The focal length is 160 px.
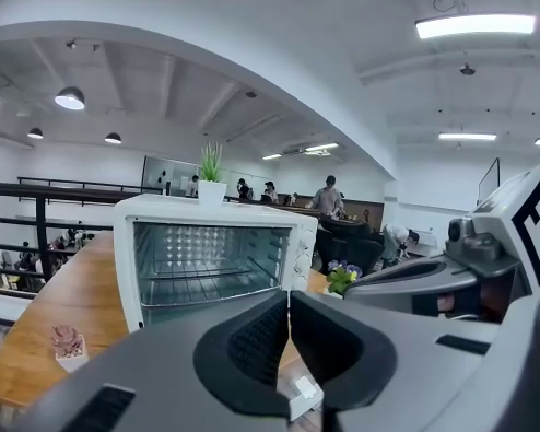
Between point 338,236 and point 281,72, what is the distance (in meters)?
1.64

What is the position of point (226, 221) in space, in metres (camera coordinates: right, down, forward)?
(-0.078, 0.010, 0.294)

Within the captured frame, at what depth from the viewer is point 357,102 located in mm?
2258

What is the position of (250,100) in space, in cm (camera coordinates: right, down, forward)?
(-48.9, -266.8, 334.0)

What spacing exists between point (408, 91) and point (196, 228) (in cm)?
396.0

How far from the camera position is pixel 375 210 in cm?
437.1

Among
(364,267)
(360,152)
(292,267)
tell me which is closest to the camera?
(292,267)

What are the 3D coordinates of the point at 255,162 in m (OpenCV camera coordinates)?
(-0.566, -1.988, 5.955)

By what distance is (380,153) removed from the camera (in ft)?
9.76

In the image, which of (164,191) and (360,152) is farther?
(164,191)

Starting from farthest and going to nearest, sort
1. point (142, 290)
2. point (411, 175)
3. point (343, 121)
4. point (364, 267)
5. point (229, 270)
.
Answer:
point (411, 175) > point (343, 121) > point (364, 267) > point (229, 270) > point (142, 290)

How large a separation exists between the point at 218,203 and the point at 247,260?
31.0 cm

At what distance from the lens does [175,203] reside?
0.905 feet

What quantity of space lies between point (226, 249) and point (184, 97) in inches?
184.24

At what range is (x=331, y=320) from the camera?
0.204ft

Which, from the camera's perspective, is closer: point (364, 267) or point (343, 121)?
point (364, 267)

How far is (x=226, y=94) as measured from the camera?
3.17 meters

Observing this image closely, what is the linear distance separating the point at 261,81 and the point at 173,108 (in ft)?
13.68

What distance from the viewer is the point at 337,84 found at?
1.87 metres

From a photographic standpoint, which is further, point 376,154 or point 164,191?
point 164,191

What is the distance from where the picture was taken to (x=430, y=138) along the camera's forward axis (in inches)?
115.27

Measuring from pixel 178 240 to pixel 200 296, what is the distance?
18.2 centimetres

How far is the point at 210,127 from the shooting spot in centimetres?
482.9
